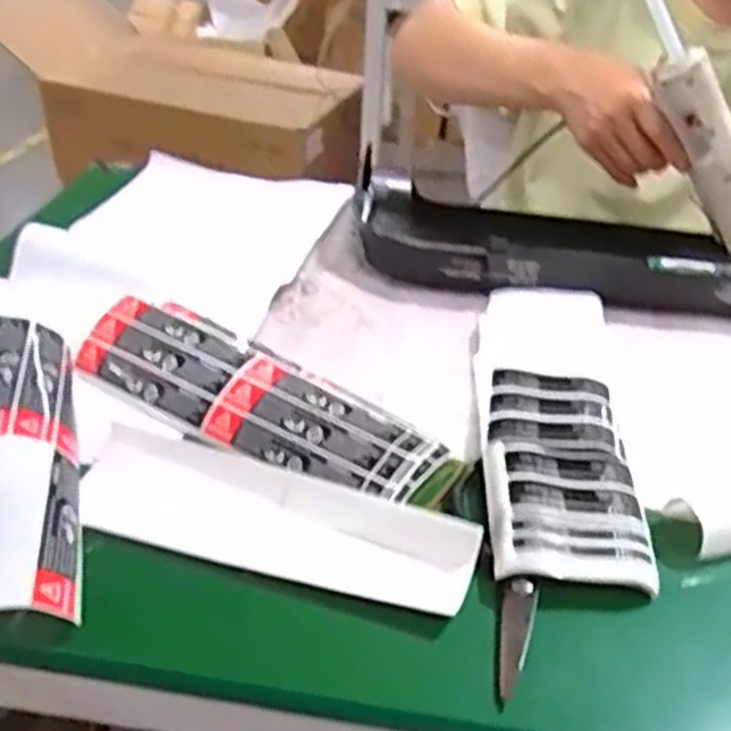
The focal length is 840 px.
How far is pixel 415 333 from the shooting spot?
67.5cm

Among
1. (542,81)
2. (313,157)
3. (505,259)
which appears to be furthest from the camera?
(313,157)

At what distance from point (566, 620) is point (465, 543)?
7.2cm

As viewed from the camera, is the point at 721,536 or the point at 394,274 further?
the point at 394,274

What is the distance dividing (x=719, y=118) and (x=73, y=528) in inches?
22.27

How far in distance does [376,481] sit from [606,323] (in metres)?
0.286

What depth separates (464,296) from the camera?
2.374 feet

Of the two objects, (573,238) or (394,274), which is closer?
(394,274)

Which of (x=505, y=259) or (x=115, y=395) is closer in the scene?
(x=115, y=395)

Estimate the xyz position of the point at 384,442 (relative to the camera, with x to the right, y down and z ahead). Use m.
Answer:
(0.013, 0.052, 0.537)

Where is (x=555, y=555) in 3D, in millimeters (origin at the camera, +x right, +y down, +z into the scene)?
(107, 108, 456)

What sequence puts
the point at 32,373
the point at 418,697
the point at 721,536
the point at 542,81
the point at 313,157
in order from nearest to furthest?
the point at 418,697 → the point at 721,536 → the point at 32,373 → the point at 542,81 → the point at 313,157

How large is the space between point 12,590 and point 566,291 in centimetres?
49.4

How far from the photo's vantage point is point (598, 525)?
0.477 meters

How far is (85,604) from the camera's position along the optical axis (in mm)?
454

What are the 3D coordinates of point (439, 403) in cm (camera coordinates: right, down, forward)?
(5.4, 3.1, 60.9)

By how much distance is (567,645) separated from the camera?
42.5 centimetres

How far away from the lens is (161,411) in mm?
585

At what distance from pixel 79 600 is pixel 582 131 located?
22.72 inches

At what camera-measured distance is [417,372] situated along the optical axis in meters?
0.637

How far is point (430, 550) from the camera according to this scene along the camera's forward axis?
18.89 inches

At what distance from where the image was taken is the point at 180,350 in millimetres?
603

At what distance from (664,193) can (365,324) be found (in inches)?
18.90
